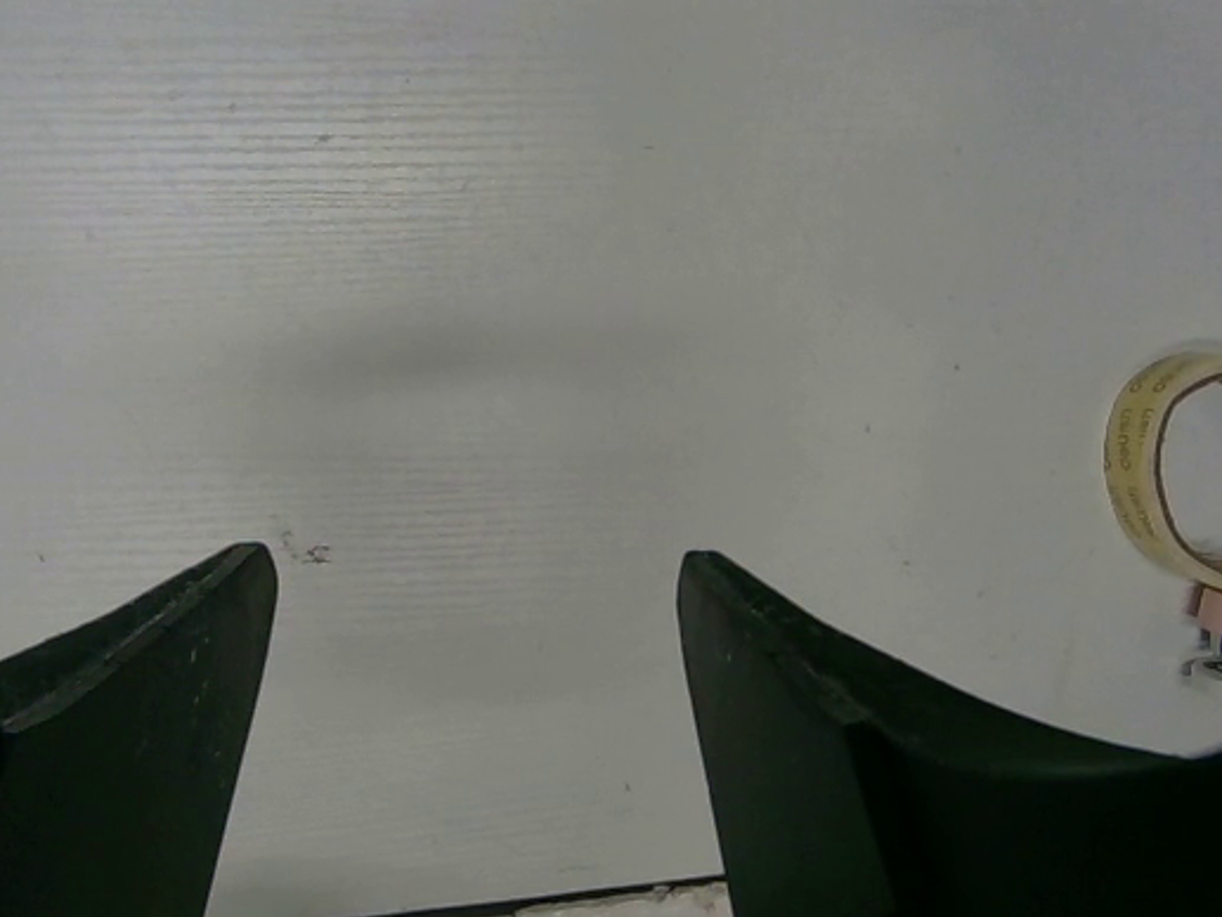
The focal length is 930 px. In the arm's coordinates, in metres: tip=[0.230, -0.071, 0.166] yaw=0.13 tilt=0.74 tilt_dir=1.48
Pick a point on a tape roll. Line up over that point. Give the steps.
Tape roll: pixel (1183, 471)
Spot straight below the gripper: (399, 435)
Error right in the image ≈ 0.298 m
Error up in the image ≈ -0.019 m
Image right, in the arm's axes = (cos(yaw), sin(yaw)) = (cos(0.13), sin(0.13)) = (0.992, 0.130)
Image up, in the arm's axes = (-sin(yaw), cos(yaw)) = (-0.130, 0.992)
Move = error right × image right + error up × image up = 0.298 × (0.992, 0.130) + (-0.019) × (-0.130, 0.992) = (0.298, 0.020) m
Target = tip + move = (0.230, -0.071) + (0.298, 0.020) = (0.528, -0.051) m
Distance to move = √(0.298² + 0.020²) = 0.299 m
Lined up already (within 0.02 m)? 0.299 ≥ 0.02, so no
